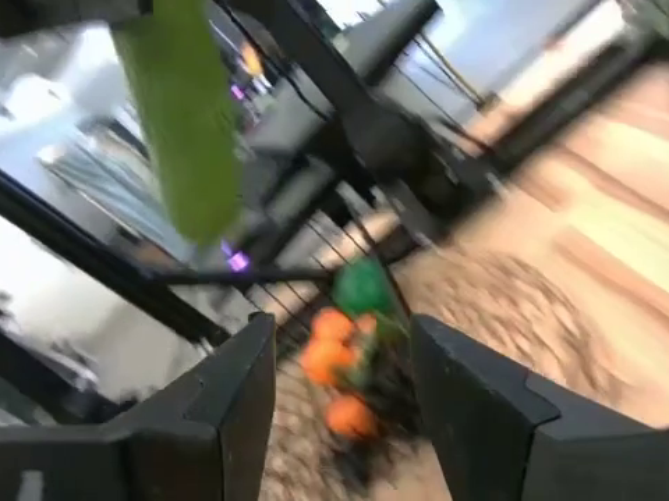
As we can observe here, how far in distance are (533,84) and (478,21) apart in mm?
3067

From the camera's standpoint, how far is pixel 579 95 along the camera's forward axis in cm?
55.3

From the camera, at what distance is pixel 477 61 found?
9.402ft

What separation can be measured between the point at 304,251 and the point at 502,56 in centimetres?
239.9

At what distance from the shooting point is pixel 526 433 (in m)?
0.06

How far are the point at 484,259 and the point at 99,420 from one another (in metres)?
0.60

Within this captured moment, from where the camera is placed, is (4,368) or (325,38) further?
(4,368)

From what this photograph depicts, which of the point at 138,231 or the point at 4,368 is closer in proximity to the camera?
the point at 4,368

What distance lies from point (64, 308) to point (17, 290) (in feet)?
1.46

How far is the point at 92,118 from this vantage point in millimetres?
4609

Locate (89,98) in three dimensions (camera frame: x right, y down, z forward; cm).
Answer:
(-256.5, -160.1, 455.7)

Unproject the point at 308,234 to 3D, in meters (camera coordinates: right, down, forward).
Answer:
(-0.051, -0.031, 0.866)

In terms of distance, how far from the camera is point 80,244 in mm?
525

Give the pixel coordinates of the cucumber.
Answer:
[184,125]

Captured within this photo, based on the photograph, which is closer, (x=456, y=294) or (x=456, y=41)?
(x=456, y=294)

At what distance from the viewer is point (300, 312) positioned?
26.67 inches

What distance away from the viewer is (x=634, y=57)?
1.726 ft

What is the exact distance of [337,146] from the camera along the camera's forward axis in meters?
0.85
